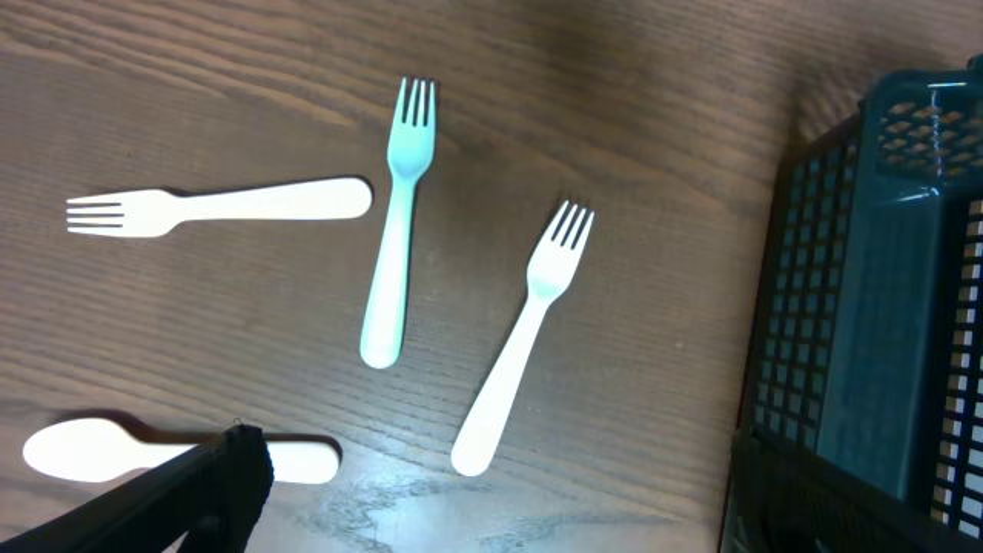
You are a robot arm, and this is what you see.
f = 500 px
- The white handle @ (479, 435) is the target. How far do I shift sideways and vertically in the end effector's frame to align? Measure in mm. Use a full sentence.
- To center the white handle @ (479, 435) on the tool axis, the gripper moves 8 mm to the left and 131 mm down.
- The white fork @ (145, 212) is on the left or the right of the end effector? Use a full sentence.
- To center on the white fork @ (145, 212), the arm must translate left.
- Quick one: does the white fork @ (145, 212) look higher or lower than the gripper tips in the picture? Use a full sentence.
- In the picture, the white fork @ (145, 212) appears higher than the gripper tips.
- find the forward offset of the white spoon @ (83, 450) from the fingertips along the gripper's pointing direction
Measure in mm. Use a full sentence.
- Along the gripper's pointing direction, the white spoon @ (83, 450) lies ahead of the fingertips by 126 mm.
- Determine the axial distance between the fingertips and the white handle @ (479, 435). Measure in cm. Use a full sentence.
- Only counting the approach direction, the white handle @ (479, 435) is forward of the fingertip plane by 14.2 cm.
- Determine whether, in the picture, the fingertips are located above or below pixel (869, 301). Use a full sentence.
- In the picture, the fingertips are below pixel (869, 301).
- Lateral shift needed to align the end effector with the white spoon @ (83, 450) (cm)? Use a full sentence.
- The lateral move that lines the hand up with the white spoon @ (83, 450) is 22.2 cm to the left.
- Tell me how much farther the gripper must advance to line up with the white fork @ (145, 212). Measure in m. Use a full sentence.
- Along where the gripper points, the separation between its tips and the white fork @ (145, 212) is 0.192 m.
